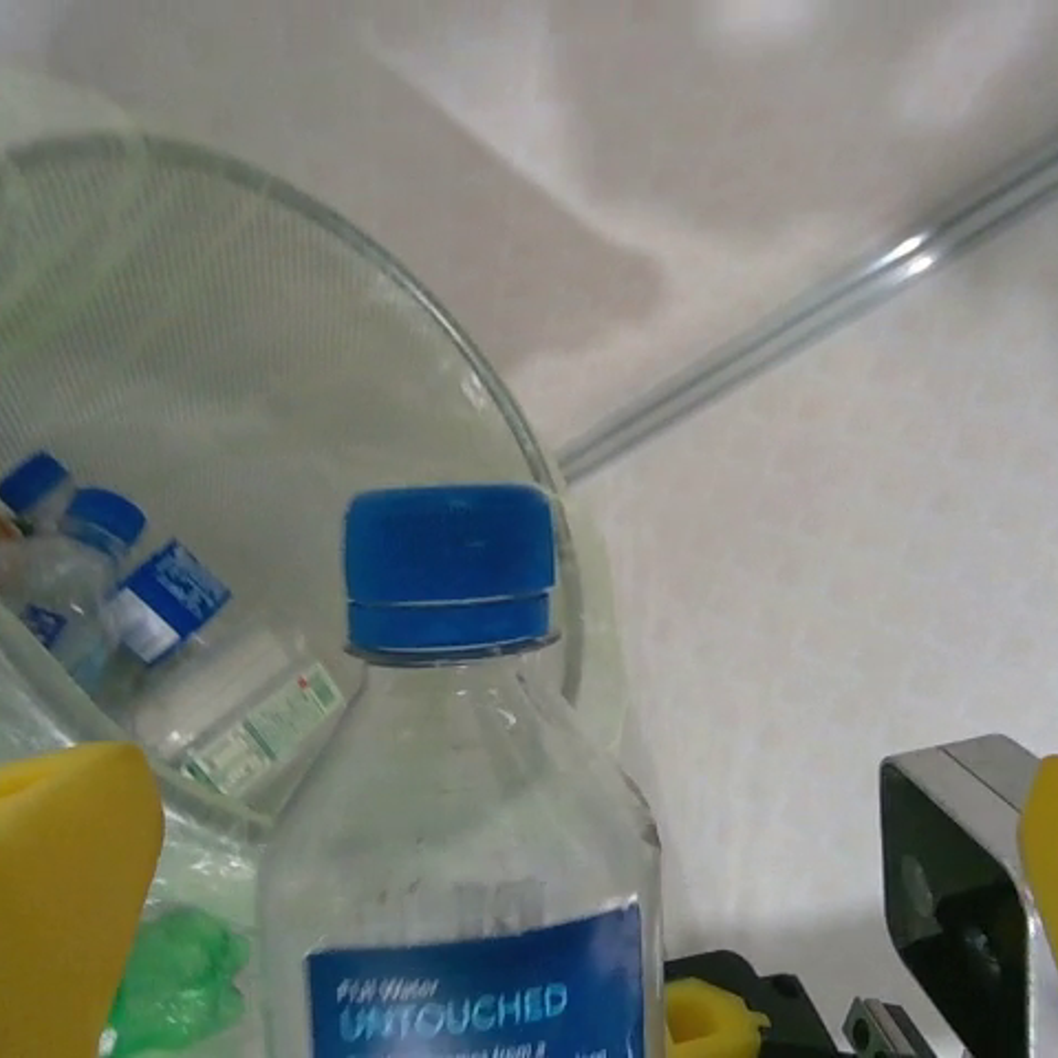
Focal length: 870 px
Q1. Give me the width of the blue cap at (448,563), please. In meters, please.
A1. 0.030 m

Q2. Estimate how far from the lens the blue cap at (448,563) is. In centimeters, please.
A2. 11.6 cm

